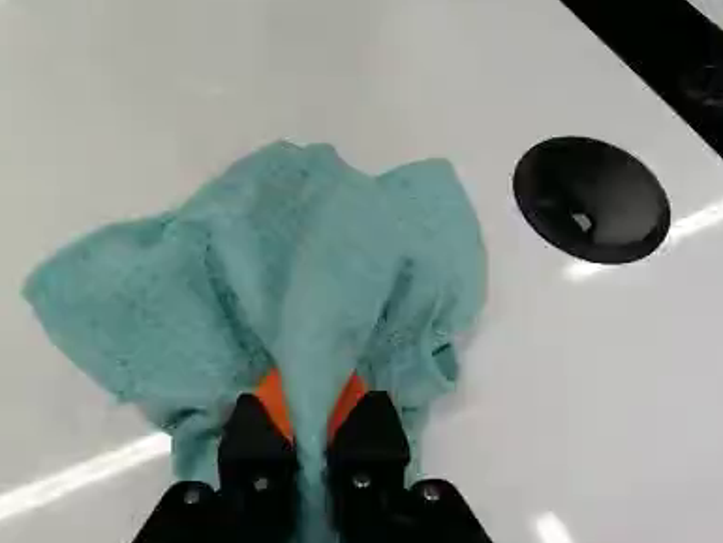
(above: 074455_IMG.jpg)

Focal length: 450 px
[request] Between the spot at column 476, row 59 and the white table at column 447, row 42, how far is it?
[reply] About 2.4 centimetres
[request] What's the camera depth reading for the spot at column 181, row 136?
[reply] About 26.9 centimetres
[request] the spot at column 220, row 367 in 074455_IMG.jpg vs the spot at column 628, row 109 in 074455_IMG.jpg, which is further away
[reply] The spot at column 628, row 109 in 074455_IMG.jpg
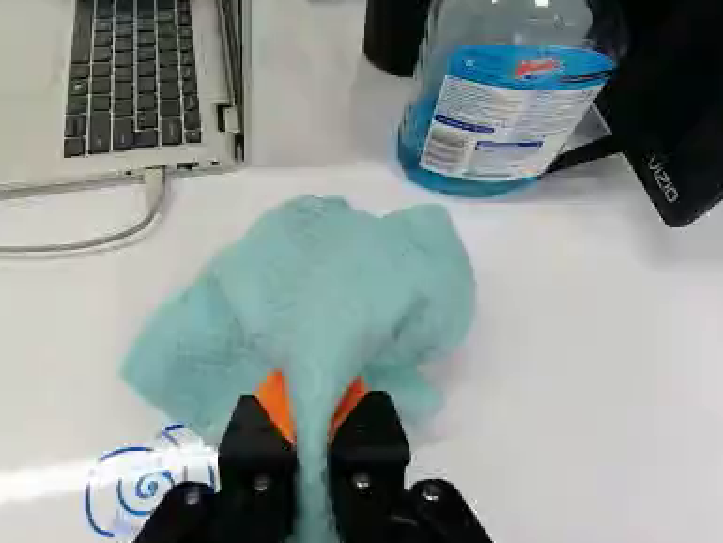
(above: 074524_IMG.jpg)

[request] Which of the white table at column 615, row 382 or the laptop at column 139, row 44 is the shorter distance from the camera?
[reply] The white table
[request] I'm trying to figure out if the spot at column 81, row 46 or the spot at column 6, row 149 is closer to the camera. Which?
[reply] The spot at column 6, row 149
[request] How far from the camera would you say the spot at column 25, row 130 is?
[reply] About 31.4 centimetres
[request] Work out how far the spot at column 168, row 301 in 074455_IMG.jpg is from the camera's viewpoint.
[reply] About 18.1 centimetres
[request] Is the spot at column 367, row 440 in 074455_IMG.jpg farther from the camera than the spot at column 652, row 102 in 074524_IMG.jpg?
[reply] No
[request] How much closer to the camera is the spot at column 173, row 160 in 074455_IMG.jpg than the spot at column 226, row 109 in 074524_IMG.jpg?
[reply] 8.8 centimetres
